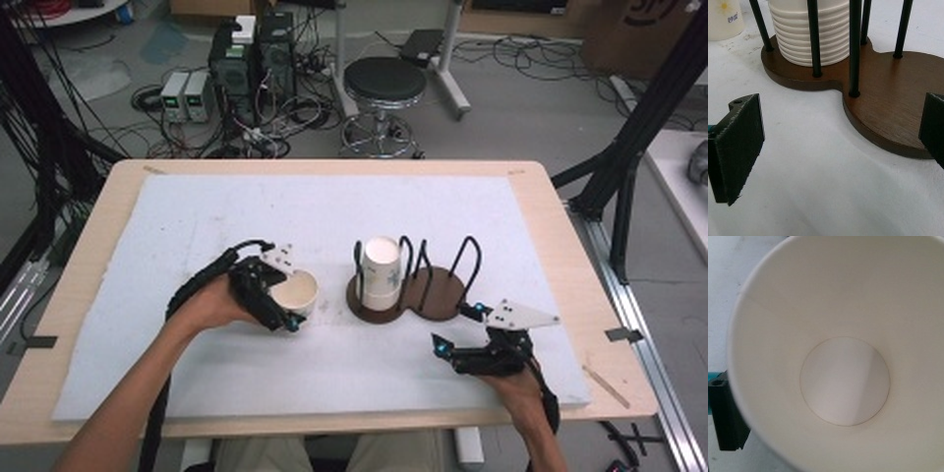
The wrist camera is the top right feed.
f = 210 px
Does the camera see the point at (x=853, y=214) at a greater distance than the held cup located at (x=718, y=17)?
No.
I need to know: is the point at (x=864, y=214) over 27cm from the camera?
No.
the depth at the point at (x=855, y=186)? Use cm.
12.3cm.
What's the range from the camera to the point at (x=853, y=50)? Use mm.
130mm.
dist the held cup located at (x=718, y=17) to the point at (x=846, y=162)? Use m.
0.210m.
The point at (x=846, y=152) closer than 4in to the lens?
No.
